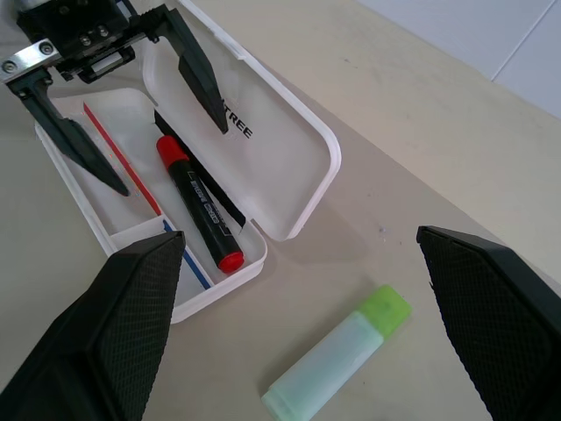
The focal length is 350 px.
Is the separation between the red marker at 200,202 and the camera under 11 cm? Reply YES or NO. NO
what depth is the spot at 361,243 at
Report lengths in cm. 25.8 cm
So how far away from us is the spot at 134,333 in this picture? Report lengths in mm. 68 mm
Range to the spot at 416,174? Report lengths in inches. 13.2 in
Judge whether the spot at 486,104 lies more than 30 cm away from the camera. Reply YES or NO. YES
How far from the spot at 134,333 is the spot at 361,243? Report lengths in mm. 211 mm
